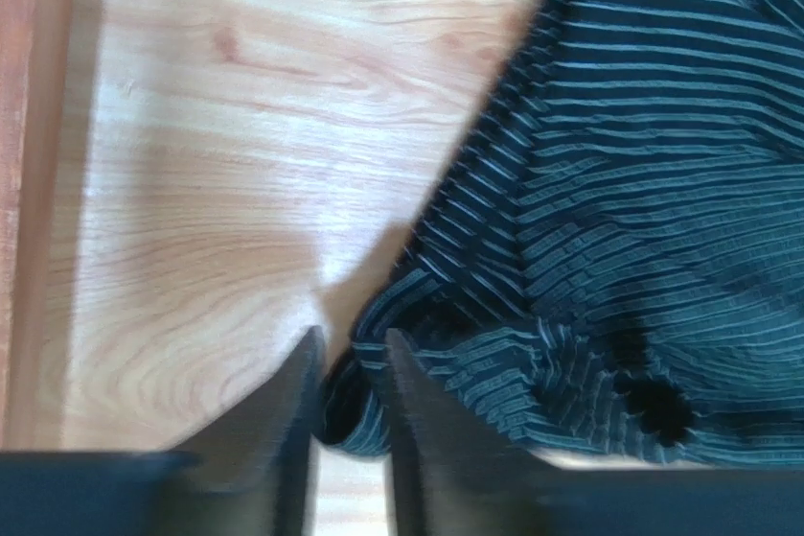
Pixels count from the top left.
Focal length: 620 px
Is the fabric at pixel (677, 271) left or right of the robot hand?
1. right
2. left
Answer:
1
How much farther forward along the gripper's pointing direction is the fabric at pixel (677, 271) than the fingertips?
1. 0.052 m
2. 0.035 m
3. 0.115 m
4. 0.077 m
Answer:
1
